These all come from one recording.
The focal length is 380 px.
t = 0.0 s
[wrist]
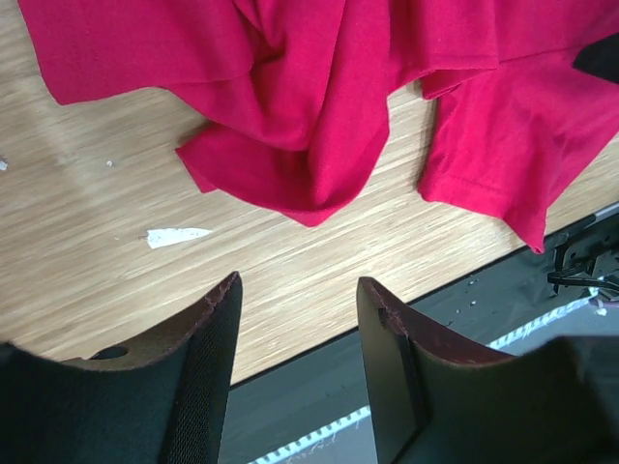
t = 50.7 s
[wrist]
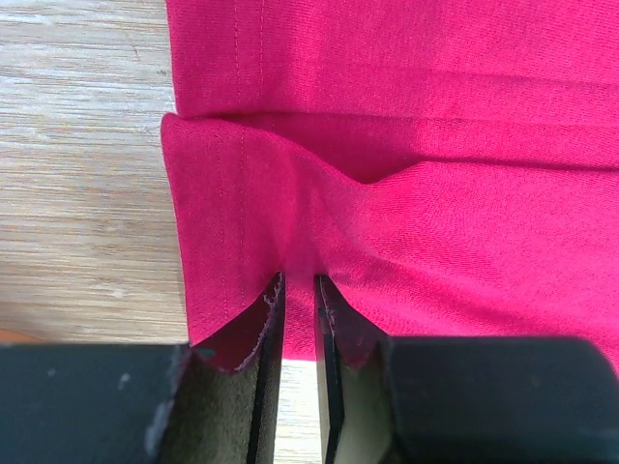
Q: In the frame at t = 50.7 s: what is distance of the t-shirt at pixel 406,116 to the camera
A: About 11.9 cm.
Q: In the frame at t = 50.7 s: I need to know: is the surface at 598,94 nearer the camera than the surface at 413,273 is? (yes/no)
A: Yes.
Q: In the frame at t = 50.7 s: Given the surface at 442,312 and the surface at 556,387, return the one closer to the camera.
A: The surface at 556,387.
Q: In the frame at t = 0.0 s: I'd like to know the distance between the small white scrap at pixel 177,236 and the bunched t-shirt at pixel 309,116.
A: About 10.4 cm.
